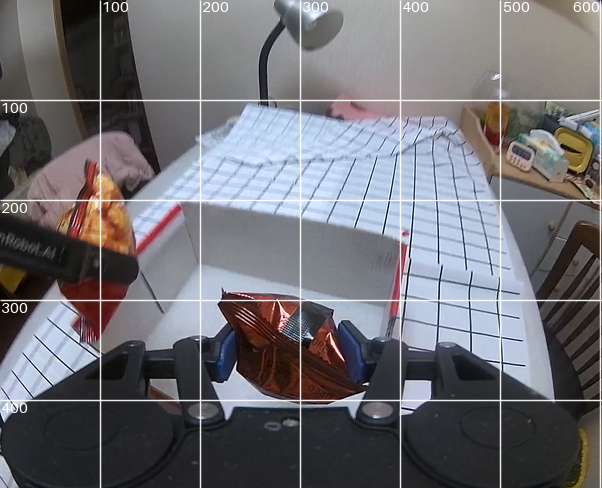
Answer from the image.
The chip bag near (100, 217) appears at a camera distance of 15.6cm.
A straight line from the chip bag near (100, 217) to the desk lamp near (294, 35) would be 65.0cm long.
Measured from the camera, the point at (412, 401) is 26.1cm away.
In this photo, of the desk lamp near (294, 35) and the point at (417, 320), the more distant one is the desk lamp near (294, 35).
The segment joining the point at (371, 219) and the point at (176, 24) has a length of 102.5cm.
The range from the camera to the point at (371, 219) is 49.3cm.
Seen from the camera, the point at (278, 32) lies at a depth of 64.9cm.
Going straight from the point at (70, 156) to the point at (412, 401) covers 123.9cm.
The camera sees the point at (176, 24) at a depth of 80.6cm.
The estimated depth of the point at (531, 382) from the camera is 25.0cm.
